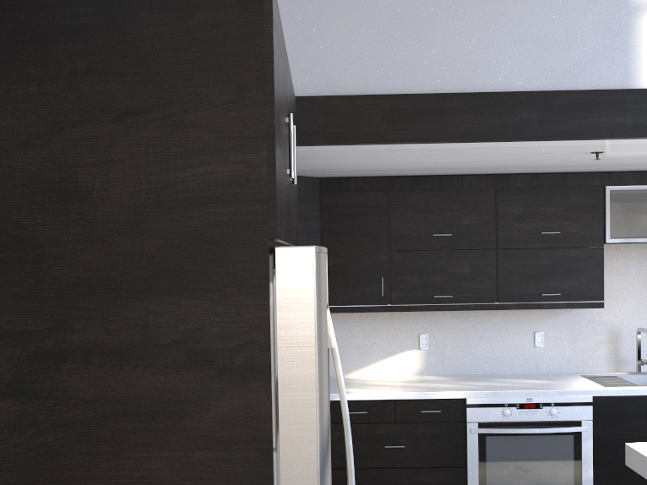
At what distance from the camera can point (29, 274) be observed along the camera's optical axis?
1119 mm

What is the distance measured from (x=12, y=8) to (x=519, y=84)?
7.59 feet

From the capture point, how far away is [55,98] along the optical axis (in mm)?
1124

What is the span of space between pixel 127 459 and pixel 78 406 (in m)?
0.11

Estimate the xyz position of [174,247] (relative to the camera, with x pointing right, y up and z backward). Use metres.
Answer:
(-0.22, -0.01, -1.12)

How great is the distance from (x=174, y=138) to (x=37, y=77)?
0.73 feet

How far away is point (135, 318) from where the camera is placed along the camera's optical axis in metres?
1.12

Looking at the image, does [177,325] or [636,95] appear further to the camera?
[636,95]

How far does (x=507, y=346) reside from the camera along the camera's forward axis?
5.35m

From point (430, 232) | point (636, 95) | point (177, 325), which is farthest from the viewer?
point (430, 232)

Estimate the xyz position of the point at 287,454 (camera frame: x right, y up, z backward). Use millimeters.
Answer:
(-55, -323, -1127)

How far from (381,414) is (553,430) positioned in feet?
3.52

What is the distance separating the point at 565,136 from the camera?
3023 mm

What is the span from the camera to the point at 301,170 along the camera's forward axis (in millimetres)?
4633

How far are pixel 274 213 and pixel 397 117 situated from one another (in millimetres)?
1994

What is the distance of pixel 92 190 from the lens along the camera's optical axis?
1.12 m

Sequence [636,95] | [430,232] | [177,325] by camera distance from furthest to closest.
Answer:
[430,232] → [636,95] → [177,325]

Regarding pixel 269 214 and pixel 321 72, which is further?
pixel 321 72

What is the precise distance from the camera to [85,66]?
113cm

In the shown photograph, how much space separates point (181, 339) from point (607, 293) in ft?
15.8

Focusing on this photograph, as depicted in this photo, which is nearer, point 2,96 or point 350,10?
point 2,96

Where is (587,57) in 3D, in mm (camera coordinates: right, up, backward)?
(1056, 737, -3056)

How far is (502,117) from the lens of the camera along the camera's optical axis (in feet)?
9.93
